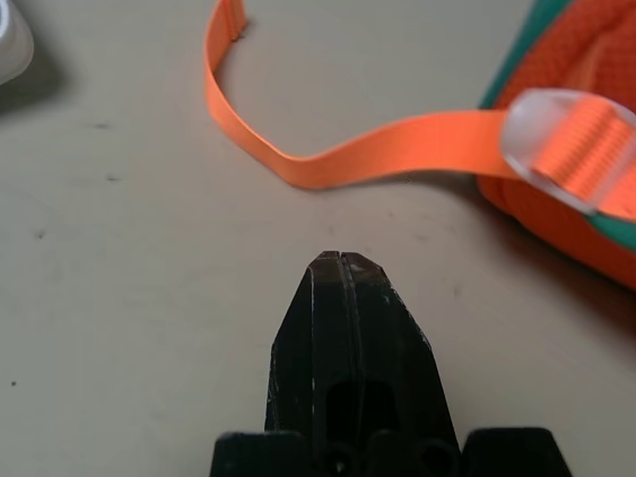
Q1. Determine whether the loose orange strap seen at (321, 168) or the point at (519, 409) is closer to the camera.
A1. The point at (519, 409) is in front.

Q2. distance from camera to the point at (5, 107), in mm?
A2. Depth: 205 millimetres.

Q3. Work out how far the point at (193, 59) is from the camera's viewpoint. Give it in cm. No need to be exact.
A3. About 24 centimetres from the camera.

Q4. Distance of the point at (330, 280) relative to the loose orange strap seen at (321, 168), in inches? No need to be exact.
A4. That's roughly 4 inches.

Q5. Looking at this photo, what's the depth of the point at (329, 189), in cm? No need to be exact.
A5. It's 21 centimetres away.

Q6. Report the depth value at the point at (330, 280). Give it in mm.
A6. Roughly 102 millimetres from the viewpoint.

